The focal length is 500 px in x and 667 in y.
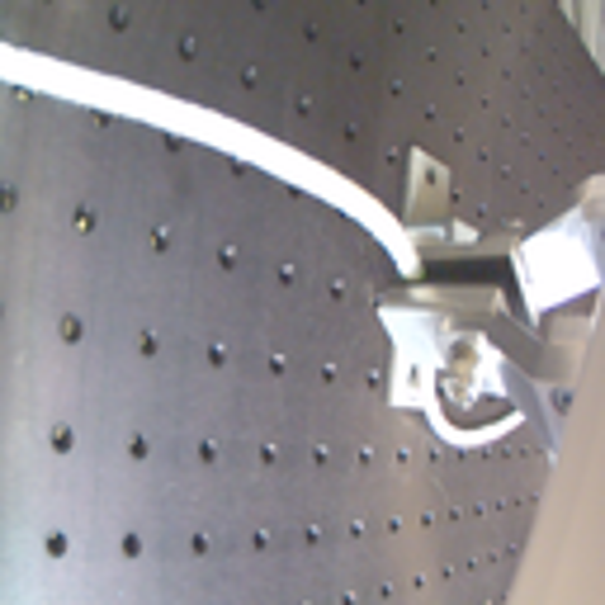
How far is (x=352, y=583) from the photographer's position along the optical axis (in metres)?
0.201

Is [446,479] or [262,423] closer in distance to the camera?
[262,423]

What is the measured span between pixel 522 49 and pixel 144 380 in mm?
284

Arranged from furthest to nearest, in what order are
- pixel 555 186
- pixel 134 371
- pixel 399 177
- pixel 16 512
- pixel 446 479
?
pixel 555 186, pixel 446 479, pixel 399 177, pixel 134 371, pixel 16 512

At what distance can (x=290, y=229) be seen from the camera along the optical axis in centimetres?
18.1

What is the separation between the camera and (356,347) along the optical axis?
0.201 meters

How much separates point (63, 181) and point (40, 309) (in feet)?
0.094

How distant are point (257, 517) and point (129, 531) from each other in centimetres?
4.8

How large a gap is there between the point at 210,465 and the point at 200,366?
0.084 ft

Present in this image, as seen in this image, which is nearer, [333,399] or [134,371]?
[134,371]

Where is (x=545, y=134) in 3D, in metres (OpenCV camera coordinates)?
(0.172, -0.087, 0.310)

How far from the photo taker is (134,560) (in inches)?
5.71

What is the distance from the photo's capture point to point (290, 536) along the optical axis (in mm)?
182

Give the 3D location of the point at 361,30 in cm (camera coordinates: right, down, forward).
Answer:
(2.8, -8.8, 20.3)

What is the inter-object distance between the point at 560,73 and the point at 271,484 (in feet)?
1.038

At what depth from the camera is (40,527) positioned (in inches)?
5.02

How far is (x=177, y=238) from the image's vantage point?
154 mm

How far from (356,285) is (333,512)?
0.070m

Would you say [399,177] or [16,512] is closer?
[16,512]

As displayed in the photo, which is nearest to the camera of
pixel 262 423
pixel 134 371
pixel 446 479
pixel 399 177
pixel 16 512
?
pixel 16 512

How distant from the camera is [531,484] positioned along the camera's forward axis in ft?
0.986

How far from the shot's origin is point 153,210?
149 mm

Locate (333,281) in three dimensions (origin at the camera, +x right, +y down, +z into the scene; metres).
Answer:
(0.014, -0.006, 0.193)
